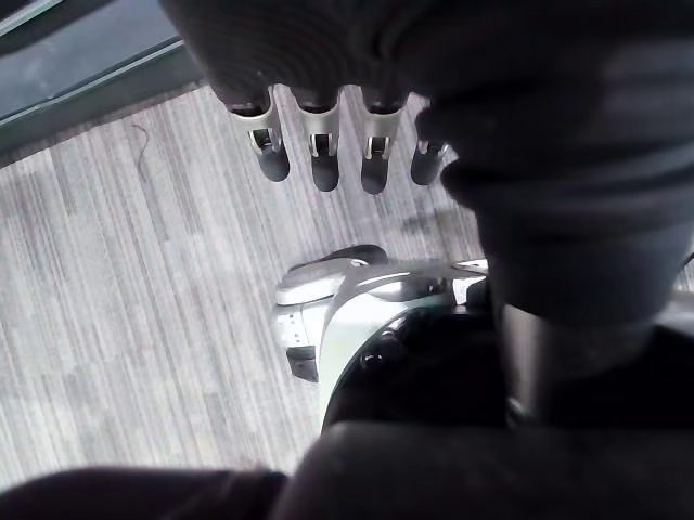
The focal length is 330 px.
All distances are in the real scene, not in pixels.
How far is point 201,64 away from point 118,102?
722 mm

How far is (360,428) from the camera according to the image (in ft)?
0.209

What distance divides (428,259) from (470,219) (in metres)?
0.105

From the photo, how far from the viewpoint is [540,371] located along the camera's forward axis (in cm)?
7.5

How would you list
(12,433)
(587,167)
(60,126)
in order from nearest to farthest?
(587,167) → (60,126) → (12,433)

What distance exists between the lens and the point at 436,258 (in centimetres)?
61.6

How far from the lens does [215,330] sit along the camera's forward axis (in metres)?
0.676

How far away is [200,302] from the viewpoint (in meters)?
0.675

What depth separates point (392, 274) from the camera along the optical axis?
0.172m

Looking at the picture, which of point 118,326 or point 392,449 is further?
point 118,326

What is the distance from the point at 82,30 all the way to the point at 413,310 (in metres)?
0.725

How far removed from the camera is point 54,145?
670 mm

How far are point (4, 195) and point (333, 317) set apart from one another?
923mm

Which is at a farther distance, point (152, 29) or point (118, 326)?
point (118, 326)

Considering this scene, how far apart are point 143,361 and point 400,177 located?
25.77 inches

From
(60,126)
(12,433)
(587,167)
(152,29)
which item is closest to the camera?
(587,167)

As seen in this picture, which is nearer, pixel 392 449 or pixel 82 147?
pixel 392 449

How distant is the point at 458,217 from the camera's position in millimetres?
608

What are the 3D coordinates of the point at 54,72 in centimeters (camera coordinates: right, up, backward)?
(-49.6, 32.6, -53.2)

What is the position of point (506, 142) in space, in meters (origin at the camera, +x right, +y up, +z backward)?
(0.026, 0.022, -0.056)

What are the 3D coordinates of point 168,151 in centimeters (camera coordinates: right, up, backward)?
(-37.2, 23.6, -65.2)

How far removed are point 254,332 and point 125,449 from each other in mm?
401

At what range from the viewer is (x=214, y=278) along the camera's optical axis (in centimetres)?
66.8
